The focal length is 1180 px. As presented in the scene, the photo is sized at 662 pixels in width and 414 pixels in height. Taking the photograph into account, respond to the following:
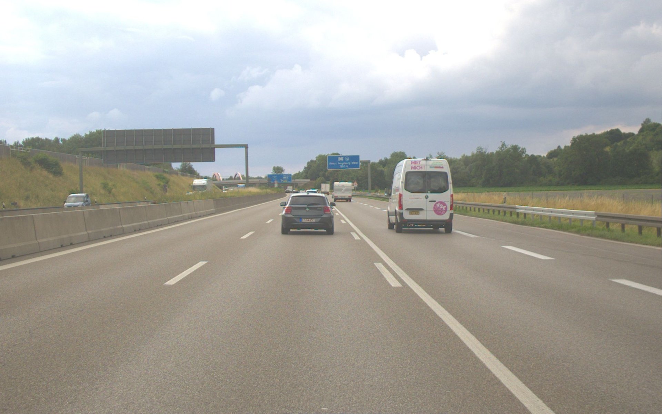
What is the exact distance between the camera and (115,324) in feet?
44.7

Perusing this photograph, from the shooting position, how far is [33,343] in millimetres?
12022

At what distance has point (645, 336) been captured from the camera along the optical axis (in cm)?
1293

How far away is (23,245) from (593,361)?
57.5 ft

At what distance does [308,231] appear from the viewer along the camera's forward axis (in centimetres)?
3856

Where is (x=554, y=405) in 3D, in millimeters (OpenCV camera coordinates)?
(1665, 1486, 8718)

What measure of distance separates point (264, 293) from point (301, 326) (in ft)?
13.9

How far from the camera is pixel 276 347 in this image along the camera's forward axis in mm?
11748

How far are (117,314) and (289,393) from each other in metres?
6.10

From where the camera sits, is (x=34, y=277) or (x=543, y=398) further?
(x=34, y=277)

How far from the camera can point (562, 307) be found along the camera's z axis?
16294 mm

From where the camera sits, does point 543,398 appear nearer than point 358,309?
Yes

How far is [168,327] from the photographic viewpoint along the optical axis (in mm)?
13308

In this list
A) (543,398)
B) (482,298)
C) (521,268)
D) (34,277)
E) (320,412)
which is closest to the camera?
(320,412)

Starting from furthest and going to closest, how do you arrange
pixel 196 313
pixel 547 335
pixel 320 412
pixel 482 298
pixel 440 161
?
1. pixel 440 161
2. pixel 482 298
3. pixel 196 313
4. pixel 547 335
5. pixel 320 412

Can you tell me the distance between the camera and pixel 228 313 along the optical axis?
14866 millimetres

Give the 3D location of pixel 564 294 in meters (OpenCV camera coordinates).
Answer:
(3.67, 1.42, 18.38)

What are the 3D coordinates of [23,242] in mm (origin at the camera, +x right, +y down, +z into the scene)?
(-6724, 857, 26034)

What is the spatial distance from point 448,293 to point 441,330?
4.96 m

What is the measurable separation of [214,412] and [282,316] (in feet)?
20.8

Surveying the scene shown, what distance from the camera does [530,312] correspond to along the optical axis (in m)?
15.7

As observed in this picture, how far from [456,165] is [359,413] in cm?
3253

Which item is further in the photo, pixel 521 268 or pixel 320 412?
pixel 521 268
